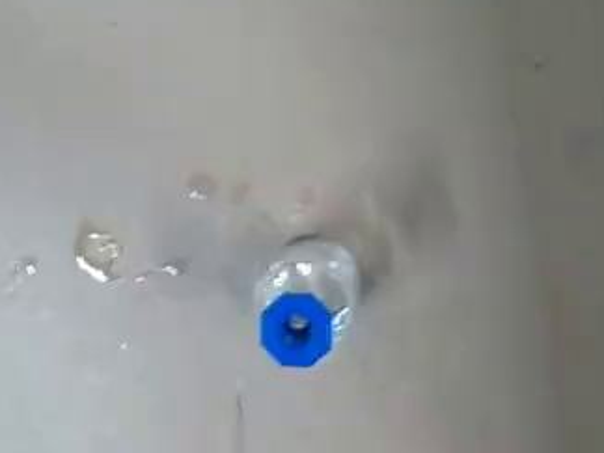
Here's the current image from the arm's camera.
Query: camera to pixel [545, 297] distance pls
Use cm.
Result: That's 42.7 cm.
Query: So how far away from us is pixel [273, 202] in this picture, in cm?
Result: I'd estimate 43.7 cm.
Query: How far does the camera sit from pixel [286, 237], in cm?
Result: Roughly 43.9 cm.
